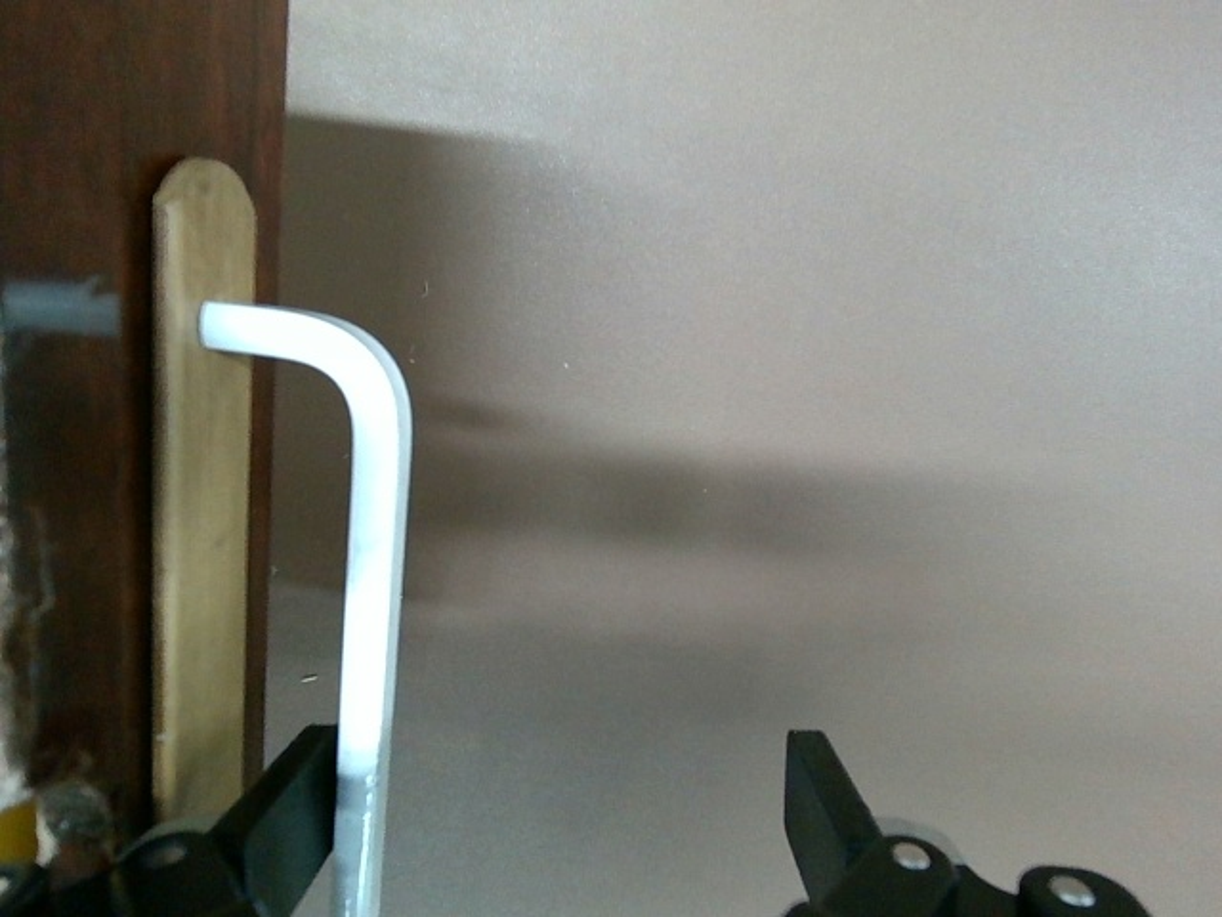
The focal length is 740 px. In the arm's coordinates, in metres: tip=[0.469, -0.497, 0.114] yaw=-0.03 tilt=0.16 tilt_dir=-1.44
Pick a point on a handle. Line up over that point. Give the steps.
Handle: pixel (377, 554)
Going straight down, the gripper lands at: (580, 552)
Error right in the image ≈ -0.029 m
Error up in the image ≈ 0.057 m
Image right, in the arm's axes = (cos(yaw), sin(yaw)) = (cos(-0.03), sin(-0.03)) = (1.000, -0.030)
Image up, in the arm's axes = (-sin(yaw), cos(yaw)) = (0.030, 1.000)
Move = error right · image right + error up · image up = -0.029 · (1.000, -0.030) + 0.057 · (0.030, 1.000) = (-0.027, 0.058) m
Goal = tip + move = (0.469, -0.497) + (-0.027, 0.058) = (0.442, -0.439) m
Length of the move = √((-0.027)² + 0.058²) = 0.064 m
Lined up before moving (within 0.02 m)? 0.064 ≥ 0.02, so no
